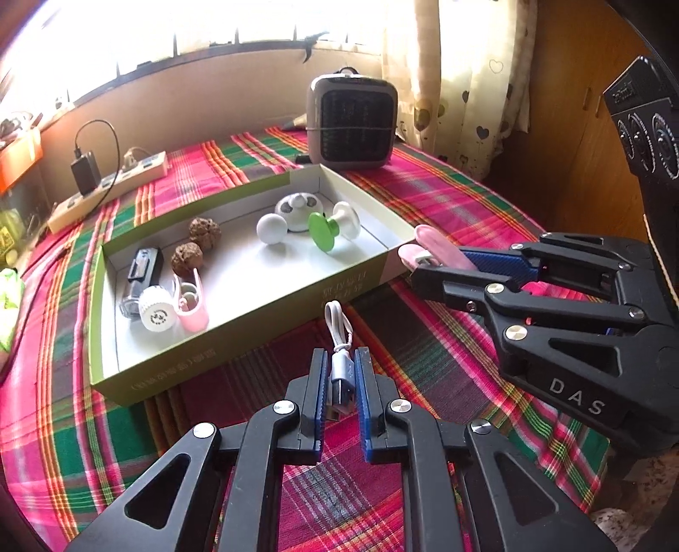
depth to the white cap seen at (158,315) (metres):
0.142
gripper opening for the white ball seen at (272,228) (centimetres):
2.6
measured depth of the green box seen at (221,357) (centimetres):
13.8
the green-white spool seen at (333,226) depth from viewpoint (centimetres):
20.0
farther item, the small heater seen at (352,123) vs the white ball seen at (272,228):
small heater
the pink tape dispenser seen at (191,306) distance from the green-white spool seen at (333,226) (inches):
4.8
